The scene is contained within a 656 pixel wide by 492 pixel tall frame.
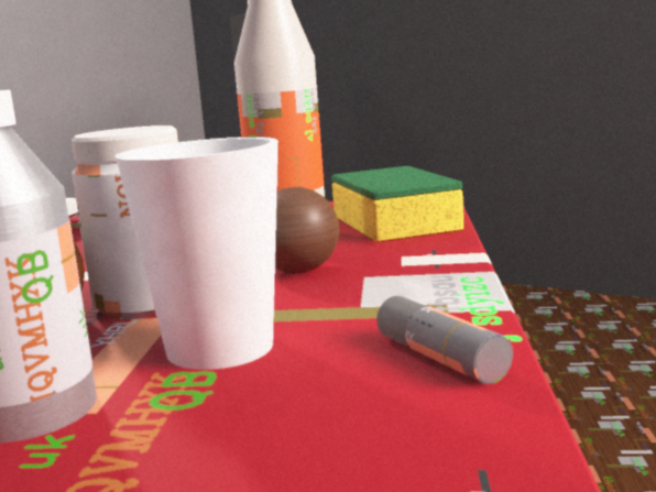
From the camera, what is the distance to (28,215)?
0.906ft

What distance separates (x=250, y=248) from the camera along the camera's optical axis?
1.099ft

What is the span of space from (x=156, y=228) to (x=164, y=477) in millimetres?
114

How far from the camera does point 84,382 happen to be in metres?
0.306

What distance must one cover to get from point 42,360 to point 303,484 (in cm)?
11.6

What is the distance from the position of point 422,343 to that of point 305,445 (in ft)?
0.277

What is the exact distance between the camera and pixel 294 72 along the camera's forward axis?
0.541 meters

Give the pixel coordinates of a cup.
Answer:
(207, 244)

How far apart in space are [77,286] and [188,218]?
2.14 inches

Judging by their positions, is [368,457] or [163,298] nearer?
[368,457]

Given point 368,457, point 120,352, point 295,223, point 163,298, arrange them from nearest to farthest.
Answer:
point 368,457, point 163,298, point 120,352, point 295,223

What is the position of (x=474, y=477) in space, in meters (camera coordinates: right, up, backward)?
(0.047, -0.075, -0.244)

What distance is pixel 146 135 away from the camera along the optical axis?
1.321 feet

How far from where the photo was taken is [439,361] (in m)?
0.329

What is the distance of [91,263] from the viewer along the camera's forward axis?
419 mm

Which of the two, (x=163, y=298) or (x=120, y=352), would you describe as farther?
(x=120, y=352)

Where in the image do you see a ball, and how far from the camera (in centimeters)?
(304, 230), 46.3 centimeters

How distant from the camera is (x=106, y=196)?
402 millimetres

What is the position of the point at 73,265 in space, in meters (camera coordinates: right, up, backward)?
(-0.104, -0.008, -0.301)
